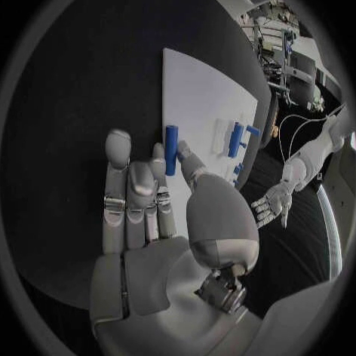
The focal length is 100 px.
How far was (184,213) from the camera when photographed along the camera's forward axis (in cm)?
22.5

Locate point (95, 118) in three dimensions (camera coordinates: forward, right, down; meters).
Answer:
(0.065, -0.073, -0.042)

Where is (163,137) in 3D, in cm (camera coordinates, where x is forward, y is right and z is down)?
(11.7, -1.7, -3.9)

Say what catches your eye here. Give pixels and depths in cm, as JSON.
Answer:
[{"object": "short blue peg", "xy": [172, 148], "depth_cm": 12.1}]

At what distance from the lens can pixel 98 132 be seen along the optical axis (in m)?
0.072

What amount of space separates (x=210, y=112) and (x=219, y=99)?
3.0cm

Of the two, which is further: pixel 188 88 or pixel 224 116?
pixel 224 116

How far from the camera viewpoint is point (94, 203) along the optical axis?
94 millimetres

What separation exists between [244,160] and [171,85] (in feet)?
1.507

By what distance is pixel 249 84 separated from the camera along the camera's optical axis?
0.631ft

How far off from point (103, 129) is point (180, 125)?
0.090 meters

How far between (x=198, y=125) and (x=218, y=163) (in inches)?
4.57

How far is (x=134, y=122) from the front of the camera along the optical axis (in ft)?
0.295

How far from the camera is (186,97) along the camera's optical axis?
0.365 ft

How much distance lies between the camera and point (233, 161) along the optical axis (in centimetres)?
29.8

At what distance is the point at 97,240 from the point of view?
0.112 meters

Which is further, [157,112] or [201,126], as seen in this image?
[201,126]

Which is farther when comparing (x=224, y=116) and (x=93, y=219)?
(x=224, y=116)
